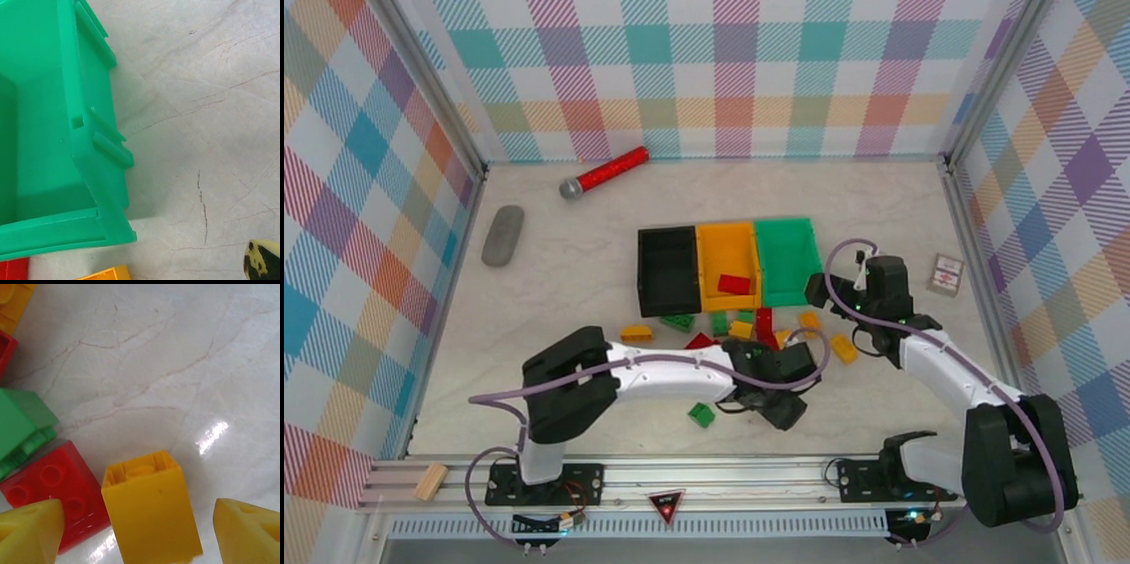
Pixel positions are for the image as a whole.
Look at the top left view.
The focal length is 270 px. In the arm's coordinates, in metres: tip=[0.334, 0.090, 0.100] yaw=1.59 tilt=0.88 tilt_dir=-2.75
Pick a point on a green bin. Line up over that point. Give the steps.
Green bin: pixel (23, 127)
Going straight down, the gripper lands at: (168, 252)
Gap right in the image ≈ -0.126 m
Gap up in the image ≈ 0.110 m
Image right, in the arm's axes = (cos(yaw), sin(yaw)) = (cos(1.59), sin(1.59)) = (-0.019, 1.000)
Image up, in the arm's axes = (-sin(yaw), cos(yaw)) = (-1.000, -0.019)
Move = gap right × image right + gap up × image up = -0.126 × (-0.019, 1.000) + 0.110 × (-1.000, -0.019) = (-0.108, -0.128) m
Goal = tip + move = (0.334, 0.090) + (-0.108, -0.128) = (0.226, -0.038) m
Distance to move = √((-0.108)² + (-0.128)²) = 0.167 m
Lined up already (within 0.02 m)? 0.167 ≥ 0.02, so no
